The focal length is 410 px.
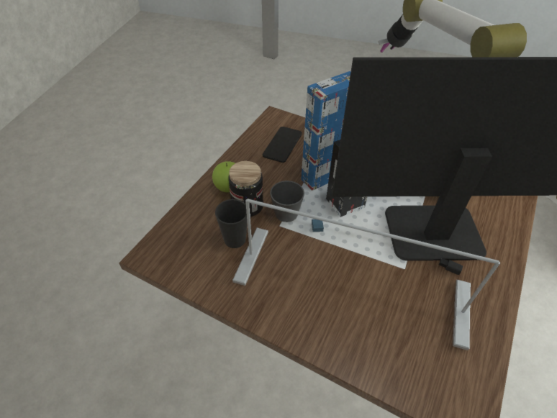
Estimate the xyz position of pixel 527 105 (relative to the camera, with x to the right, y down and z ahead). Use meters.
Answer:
(0.454, -0.189, 0.754)

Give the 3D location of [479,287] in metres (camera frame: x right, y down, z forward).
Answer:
(0.391, 0.153, 0.807)

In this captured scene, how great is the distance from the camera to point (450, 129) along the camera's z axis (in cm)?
79.2

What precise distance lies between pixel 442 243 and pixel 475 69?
0.45 m

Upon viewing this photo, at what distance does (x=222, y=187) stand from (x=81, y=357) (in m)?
1.18

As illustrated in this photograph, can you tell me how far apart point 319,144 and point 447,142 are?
0.31 metres

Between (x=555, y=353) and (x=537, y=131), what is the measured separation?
56.30 inches

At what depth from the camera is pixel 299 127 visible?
131.7cm

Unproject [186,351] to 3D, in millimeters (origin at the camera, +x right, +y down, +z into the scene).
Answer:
(-396, 610, 1778)

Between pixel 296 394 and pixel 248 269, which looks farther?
pixel 296 394

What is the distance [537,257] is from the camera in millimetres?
2114

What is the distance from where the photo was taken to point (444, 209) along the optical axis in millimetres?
928

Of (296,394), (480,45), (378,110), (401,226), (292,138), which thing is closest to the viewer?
(378,110)

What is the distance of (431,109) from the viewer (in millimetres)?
757

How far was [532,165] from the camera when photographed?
0.87 metres

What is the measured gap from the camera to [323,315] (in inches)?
35.02

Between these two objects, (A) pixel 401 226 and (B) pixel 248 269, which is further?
(A) pixel 401 226

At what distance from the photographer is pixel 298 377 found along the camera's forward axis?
67.33 inches

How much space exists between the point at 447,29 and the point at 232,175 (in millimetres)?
625

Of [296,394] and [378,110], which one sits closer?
[378,110]

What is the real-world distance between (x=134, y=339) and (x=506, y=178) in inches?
62.35

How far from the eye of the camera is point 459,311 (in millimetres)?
884

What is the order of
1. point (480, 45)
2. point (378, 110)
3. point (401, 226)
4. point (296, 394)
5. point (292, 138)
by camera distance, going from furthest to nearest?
point (296, 394) → point (292, 138) → point (401, 226) → point (480, 45) → point (378, 110)
